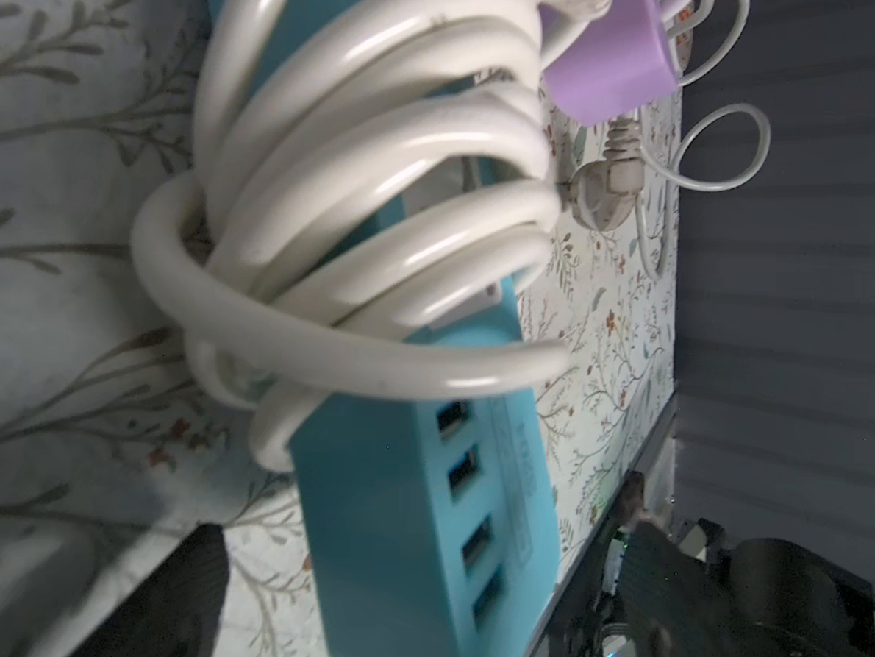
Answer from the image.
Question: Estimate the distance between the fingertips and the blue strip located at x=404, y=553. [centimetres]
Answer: 1.6 centimetres

